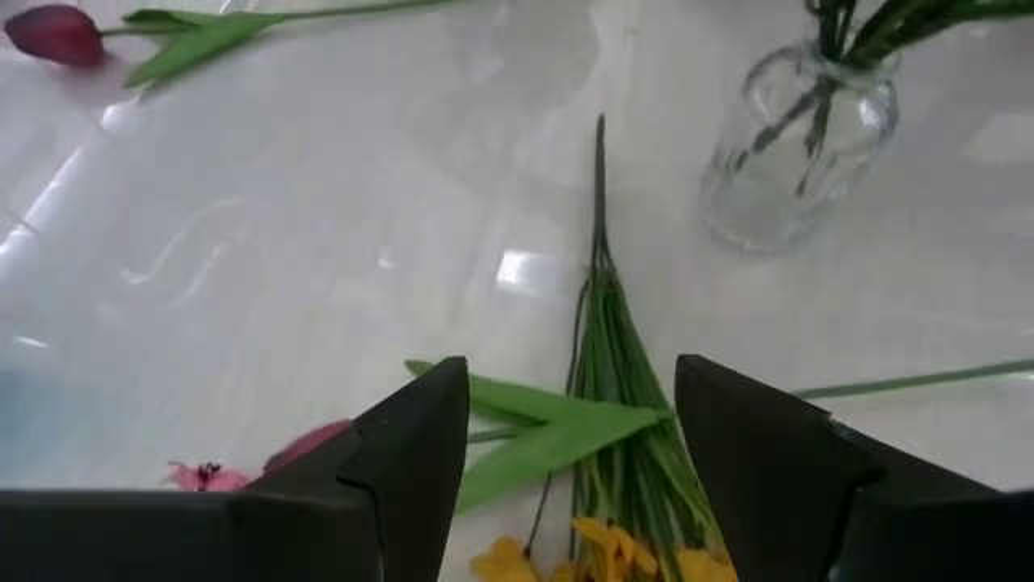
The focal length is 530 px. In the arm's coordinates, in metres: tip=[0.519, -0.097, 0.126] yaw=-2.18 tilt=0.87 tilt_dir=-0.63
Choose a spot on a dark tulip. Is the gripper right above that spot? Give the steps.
Dark tulip: pixel (52, 31)
Going straight down, the gripper lands at: (541, 489)
Error right in the picture ≈ -0.293 m
Error up in the picture ≈ 0.260 m
Picture right, in the arm's axes = (cos(yaw), sin(yaw)) = (cos(-2.18), sin(-2.18)) = (-0.572, -0.820)
Picture up, in the arm's axes = (-sin(yaw), cos(yaw)) = (0.820, -0.572)
Move = error right × picture right + error up × picture up = -0.293 × (-0.572, -0.820) + 0.260 × (0.820, -0.572) = (0.381, 0.092) m
Goal = tip + move = (0.519, -0.097) + (0.381, 0.092) = (0.900, -0.005) m
Distance to move = √(0.381² + 0.092²) = 0.392 m
Lined up (within 0.02 m)? 0.392 ≥ 0.02, so no
